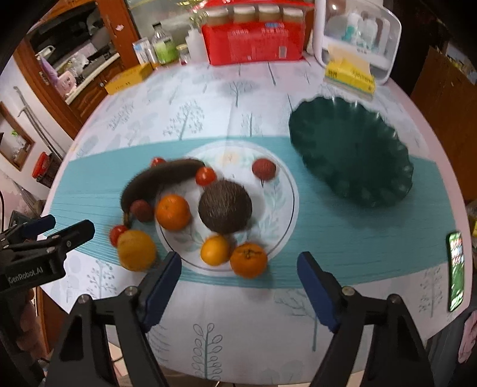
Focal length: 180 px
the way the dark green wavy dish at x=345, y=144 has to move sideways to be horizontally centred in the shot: left.
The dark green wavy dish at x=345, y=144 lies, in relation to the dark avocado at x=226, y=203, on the right side of it in the image.
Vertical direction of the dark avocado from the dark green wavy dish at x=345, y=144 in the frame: down
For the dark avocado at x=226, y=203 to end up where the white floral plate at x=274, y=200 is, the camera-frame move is 5.8 cm right, 0.4 cm up and 5.4 cm forward.
